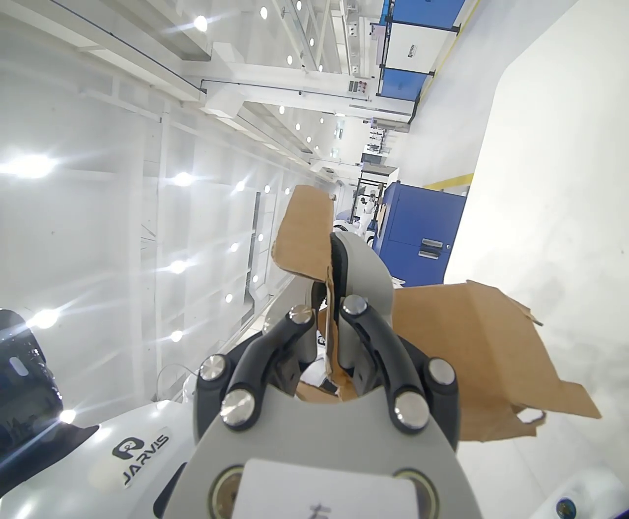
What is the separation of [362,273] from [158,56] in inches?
186.52

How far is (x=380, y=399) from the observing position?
63 mm

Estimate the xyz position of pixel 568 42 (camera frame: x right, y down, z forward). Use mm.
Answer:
(421, -359, 355)

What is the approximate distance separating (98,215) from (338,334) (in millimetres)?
3949

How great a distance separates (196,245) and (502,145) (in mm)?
4612

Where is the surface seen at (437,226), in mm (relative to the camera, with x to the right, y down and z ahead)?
(600, -127, 1228)

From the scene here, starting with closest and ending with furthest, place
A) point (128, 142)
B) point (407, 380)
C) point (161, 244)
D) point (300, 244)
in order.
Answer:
point (407, 380), point (300, 244), point (128, 142), point (161, 244)

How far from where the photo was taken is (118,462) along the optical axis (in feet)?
0.81

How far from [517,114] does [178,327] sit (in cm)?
493.9

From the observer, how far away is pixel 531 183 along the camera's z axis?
16.05 inches

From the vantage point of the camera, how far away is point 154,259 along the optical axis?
3.54 meters

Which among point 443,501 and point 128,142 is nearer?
point 443,501

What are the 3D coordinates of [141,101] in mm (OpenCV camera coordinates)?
(-2526, -2078, 3062)

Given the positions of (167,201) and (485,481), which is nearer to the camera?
(485,481)

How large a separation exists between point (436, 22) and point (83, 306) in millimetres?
6763

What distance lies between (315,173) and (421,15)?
4.42 m

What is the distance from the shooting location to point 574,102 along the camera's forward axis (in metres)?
0.33

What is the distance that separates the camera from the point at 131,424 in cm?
30.5

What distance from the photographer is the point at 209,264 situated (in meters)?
4.59

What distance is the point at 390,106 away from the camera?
5445 mm

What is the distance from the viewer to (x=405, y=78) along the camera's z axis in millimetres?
5070

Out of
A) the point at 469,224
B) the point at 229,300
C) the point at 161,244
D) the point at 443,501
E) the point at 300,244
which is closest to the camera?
the point at 443,501

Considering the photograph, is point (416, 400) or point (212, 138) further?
point (212, 138)
